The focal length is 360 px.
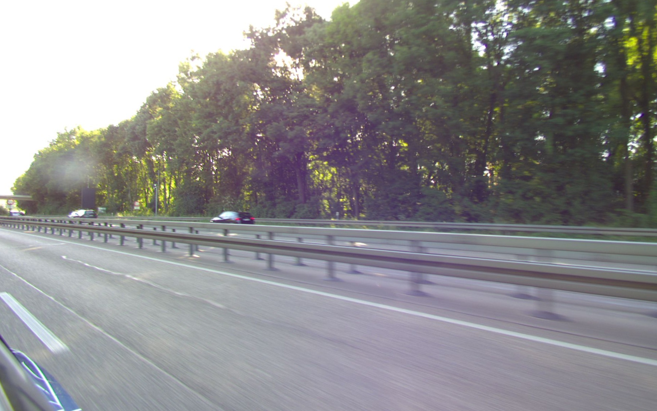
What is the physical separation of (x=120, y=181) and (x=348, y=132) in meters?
59.6

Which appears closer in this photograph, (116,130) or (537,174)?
(537,174)

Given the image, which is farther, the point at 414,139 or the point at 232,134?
the point at 232,134

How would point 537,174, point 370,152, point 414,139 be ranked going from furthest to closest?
point 370,152, point 414,139, point 537,174

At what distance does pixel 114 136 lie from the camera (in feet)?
208

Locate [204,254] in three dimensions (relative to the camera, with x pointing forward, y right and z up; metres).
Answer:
(14.11, -4.88, -1.88)

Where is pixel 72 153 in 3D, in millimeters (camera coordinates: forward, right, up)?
(72893, -52130, 10338)

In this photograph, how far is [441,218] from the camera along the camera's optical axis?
82.2 ft

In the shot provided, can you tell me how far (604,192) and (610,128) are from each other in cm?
354

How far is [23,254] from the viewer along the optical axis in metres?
12.5

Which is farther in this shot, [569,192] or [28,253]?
[569,192]

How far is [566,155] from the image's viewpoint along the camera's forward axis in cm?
1997

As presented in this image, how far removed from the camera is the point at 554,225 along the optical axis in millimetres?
20398

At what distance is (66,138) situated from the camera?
77121 mm

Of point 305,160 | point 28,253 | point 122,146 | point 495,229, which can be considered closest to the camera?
point 28,253

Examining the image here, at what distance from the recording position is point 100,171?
7295cm

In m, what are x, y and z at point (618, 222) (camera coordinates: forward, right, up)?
(17.64, 14.27, -0.82)

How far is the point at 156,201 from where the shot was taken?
57.9 metres

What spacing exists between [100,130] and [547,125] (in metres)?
76.7

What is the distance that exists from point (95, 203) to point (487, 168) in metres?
77.2

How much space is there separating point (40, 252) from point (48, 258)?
269 centimetres

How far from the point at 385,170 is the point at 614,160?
48.4 ft

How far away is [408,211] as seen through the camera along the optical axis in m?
27.5
